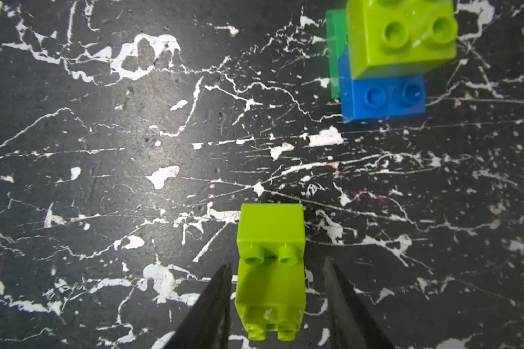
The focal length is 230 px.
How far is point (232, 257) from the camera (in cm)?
14.0
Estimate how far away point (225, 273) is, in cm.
8.7
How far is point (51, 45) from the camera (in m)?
0.141
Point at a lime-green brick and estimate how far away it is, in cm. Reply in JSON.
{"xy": [271, 295], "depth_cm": 9.1}
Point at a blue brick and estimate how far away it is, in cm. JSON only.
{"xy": [390, 96], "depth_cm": 10.1}
